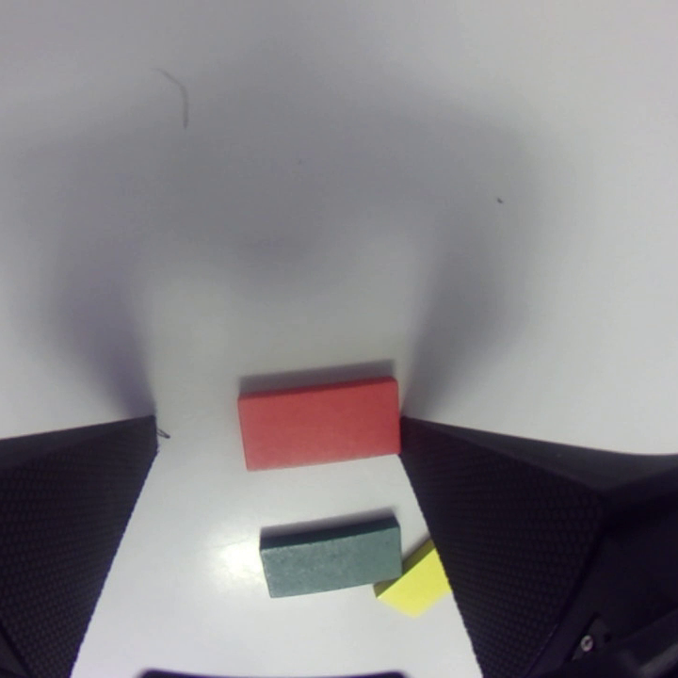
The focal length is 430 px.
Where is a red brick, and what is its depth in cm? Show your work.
Position in the image: (320, 422)
Edge pixels: (241, 434), (398, 414)
Apparent span = √((398 - 241)² + (434 - 414)²) = 158 px
True span ≈ 4.0 cm
Distance = focal length · true span / apparent span = 430 · 4.0 / 158 = 10.9 cm
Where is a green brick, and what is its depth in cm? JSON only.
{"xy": [330, 556], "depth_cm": 11.0}
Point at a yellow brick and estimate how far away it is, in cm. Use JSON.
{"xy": [415, 581], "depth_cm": 11.2}
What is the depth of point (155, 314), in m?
0.108
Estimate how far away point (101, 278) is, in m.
0.107
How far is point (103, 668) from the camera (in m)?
0.124
